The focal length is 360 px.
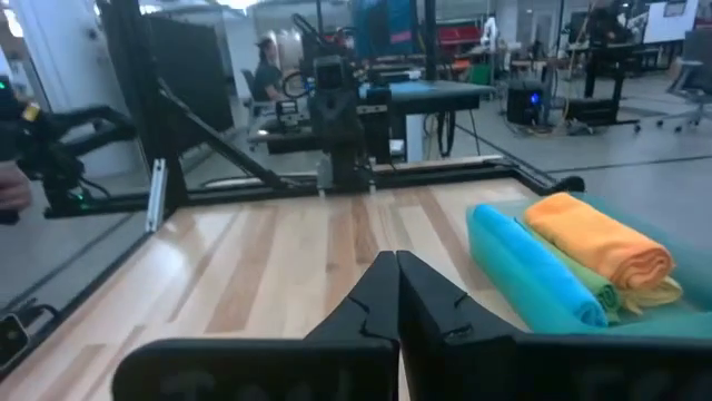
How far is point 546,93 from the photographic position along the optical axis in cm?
441.6

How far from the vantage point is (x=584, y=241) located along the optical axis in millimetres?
415

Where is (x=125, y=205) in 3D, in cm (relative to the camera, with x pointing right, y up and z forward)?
(-49.6, -0.8, 77.9)

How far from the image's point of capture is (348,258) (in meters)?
0.520

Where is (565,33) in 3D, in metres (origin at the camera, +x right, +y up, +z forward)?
(2.489, 1.982, 4.251)

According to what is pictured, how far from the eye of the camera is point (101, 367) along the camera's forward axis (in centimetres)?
36.1

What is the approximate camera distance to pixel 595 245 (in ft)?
1.312

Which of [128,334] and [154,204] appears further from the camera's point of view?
[154,204]

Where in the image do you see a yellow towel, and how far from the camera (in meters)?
[659, 294], 0.387 meters

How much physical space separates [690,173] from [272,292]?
155.01 inches

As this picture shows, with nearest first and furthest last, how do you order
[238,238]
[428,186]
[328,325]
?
[328,325]
[238,238]
[428,186]

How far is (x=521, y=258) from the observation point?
15.35 inches

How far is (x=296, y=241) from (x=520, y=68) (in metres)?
4.786

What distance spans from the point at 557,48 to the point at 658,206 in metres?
2.585

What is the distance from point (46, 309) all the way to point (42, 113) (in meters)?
0.469

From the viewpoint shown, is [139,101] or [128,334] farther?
[139,101]

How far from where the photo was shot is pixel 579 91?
177.25 inches

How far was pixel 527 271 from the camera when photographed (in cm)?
37.4
